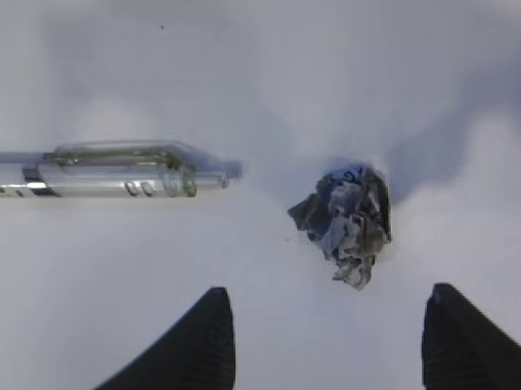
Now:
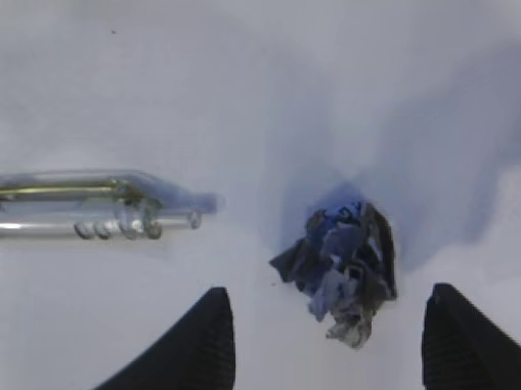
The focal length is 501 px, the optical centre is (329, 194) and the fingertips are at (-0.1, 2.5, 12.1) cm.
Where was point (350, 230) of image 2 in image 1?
[353, 187]
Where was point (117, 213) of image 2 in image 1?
[160, 174]
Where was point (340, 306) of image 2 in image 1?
[345, 245]
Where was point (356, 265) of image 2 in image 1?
[358, 215]
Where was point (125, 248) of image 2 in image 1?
[164, 208]
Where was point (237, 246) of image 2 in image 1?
[259, 204]
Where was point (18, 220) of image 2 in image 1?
[78, 180]
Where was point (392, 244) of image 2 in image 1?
[388, 199]
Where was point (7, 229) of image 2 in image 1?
[68, 188]
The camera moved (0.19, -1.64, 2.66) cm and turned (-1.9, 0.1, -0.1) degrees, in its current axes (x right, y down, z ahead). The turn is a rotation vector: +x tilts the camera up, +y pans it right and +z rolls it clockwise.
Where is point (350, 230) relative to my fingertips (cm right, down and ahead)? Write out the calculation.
Same point in image 1: (353, 187)
Lens distortion: small
Corrected for the turn = (353, 187) rotated by (1.9, -0.1, 0.1) degrees = (352, 170)
Parallax in y = 170 - 230 = -60 px
Pixels from centre = 170 - 194 = -24 px
Depth = (focal length * move down - pixels from centre * move ahead) / parallax = (501 * (-1.64) - (-24) * 2.66) / (-60) = (-821.64 - (-63.84)) / (-60) = -757.8 / (-60) = 12.6 cm
Right of the camera = (x - centre x) * depth / focal length = (350 - 329) * 12.6 / 501 = 0.5 cm
Down from the camera = (y - centre y) * depth / focal length = (230 - 194) * 12.6 / 501 = 0.9 cm
From the fingertips = (right, down, depth) - fingertips = (0.5, 0.9, 12.6) - (-0.1, 2.5, 12.1) = (0.6, -1.6, 0.5) cm
If I closed now, would that point be between the fingertips? maybe
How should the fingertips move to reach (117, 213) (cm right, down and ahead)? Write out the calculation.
Same point in image 1: (160, 174)
Lens distortion: small
Corrected for the turn = (160, 174) rotated by (1.9, -0.1, 0.1) degrees = (159, 157)
Parallax in y = 157 - 213 = -56 px
Pixels from centre = 157 - 194 = -37 px
Depth = (focal length * move down - pixels from centre * move ahead) / parallax = (501 * (-1.64) - (-37) * 2.66) / (-56) = (-821.64 - (-98.42)) / (-56) = -723.22 / (-56) = 12.9 cm
Right of the camera = (x - centre x) * depth / focal length = (117 - 329) * 12.9 / 501 = -5.5 cm
Down from the camera = (y - centre y) * depth / focal length = (213 - 194) * 12.9 / 501 = 0.5 cm
From the fingertips = (right, down, depth) - fingertips = (-5.5, 0.5, 12.9) - (-0.1, 2.5, 12.1) = (-5.4, -2.0, 0.8) cm
If I closed now, would that point be between the fingertips? no
